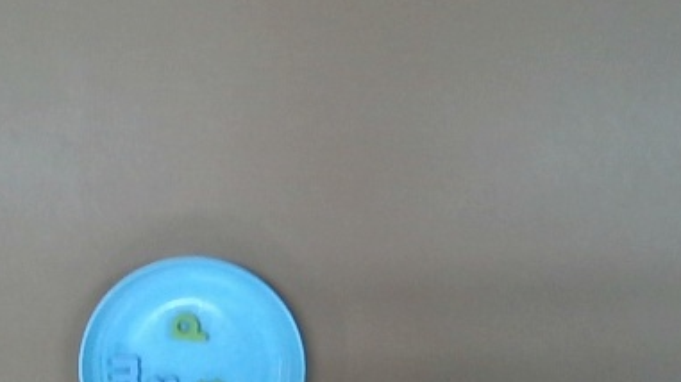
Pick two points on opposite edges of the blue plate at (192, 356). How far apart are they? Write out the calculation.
Actual size ≈ 20.0 cm
Edges: (79, 368), (304, 368)
Apparent size = 304 - 79 = 225 px
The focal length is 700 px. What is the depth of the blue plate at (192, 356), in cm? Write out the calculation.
Distance from the camera = focal length × actual size / apparent size = 700 × 20.0 / 225 = 62.2 cm
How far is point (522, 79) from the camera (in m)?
0.620
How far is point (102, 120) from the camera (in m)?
0.616
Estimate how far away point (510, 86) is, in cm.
62.0
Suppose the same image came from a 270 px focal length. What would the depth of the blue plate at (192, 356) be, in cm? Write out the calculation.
Distance from the camera = focal length × actual size / apparent size = 270 × 20.0 / 225 = 24.0 cm
